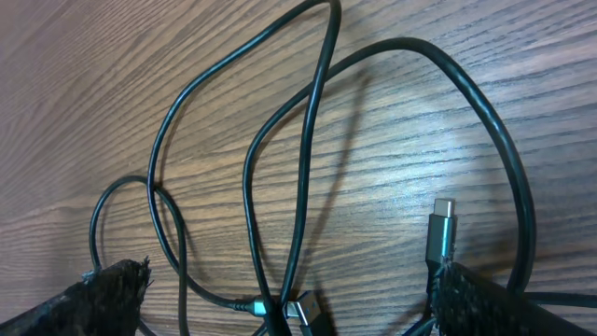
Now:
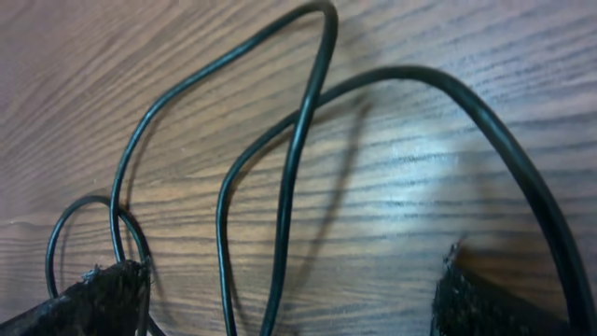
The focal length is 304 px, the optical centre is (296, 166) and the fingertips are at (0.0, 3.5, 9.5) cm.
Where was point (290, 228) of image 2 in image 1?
[309, 186]
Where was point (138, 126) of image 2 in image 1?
[169, 111]
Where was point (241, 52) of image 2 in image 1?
[257, 42]
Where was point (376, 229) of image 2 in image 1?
[379, 178]
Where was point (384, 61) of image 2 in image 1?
[379, 39]
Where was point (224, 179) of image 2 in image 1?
[248, 150]
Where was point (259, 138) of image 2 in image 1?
[277, 112]
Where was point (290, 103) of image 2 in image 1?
[302, 81]
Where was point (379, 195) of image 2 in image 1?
[380, 151]
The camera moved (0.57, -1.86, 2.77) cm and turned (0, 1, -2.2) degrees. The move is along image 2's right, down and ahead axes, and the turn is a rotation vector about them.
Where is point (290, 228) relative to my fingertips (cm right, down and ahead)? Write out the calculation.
In image 1: (309, 186)
Lens distortion: small
Without the rotation = (309, 186) rotated by (0, -1, 2.2) degrees = (303, 186)
Parallax in y = 186 - 228 = -42 px
Pixels from centre = 186 - 166 = 20 px
Depth = (focal length * move down - pixels from centre * move ahead) / parallax = (304 * (-1.86) - 20 * 2.77) / (-42) = (-565.44 - 55.4) / (-42) = -620.84 / (-42) = 14.8 cm
Right of the camera = (x - centre x) * depth / focal length = (290 - 296) * 14.8 / 304 = -0.3 cm
Down from the camera = (y - centre y) * depth / focal length = (228 - 166) * 14.8 / 304 = 3.0 cm
From the fingertips = (right, down, depth) - fingertips = (-0.3, 3.0, 14.8) - (0.0, 3.5, 9.5) = (-0.3, -0.5, 5.3) cm
Is that point where the fingertips would close? no
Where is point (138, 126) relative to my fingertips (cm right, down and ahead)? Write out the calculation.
In image 1: (169, 111)
Lens distortion: small
Without the rotation = (169, 111) rotated by (0, -1, 2.2) degrees = (165, 106)
Parallax in x = 165 - 138 = 27 px
Pixels from centre = 165 - 296 = -131 px
Depth = (focal length * move right - pixels from centre * move ahead) / parallax = (304 * 0.57 - (-131) * 2.77) / 27 = (173.28 - (-362.87)) / 27 = 536.15 / 27 = 19.9 cm
Right of the camera = (x - centre x) * depth / focal length = (138 - 296) * 19.9 / 304 = -10.3 cm
Down from the camera = (y - centre y) * depth / focal length = (126 - 166) * 19.9 / 304 = -2.6 cm
From the fingertips = (right, down, depth) - fingertips = (-10.3, -2.6, 19.9) - (0.0, 3.5, 9.5) = (-10.3, -6.1, 10.4) cm
Is that point where the fingertips would close? no
